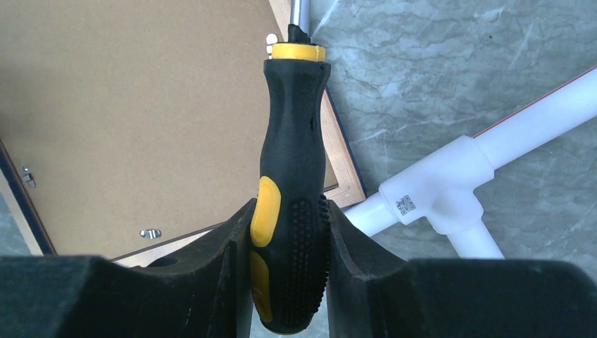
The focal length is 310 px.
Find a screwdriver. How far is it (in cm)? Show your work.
Position in the image: (288, 253)
Edge pixels: (260, 166), (324, 168)
Apparent span = √((324 - 260)² + (168 - 166)²) = 64 px
True span ≈ 2.2 cm
Distance = focal length × true span / apparent span = 310 × 2.2 / 64 = 10.7 cm
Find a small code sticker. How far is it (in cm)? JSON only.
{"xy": [405, 204], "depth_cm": 20.0}
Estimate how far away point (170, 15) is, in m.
0.238
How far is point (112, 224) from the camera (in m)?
0.288
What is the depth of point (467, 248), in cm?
20.2
